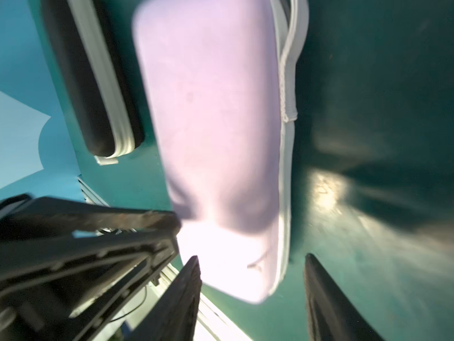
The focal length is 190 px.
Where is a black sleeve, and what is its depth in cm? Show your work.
Location: (93, 88)
Edge pixels: (65, 84), (120, 66)
Size in the image = sqrt((120 - 65)^2 + (84 - 66)^2) = 58 px
Actual size: about 6.4 cm
Depth = focal length * actual size / size in the image = 190 * 6.4 / 58 = 21.0 cm
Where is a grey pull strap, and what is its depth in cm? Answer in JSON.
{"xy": [289, 74], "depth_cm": 9.7}
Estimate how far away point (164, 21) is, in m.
0.092
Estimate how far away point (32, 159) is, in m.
0.487
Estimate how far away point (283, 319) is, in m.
0.175
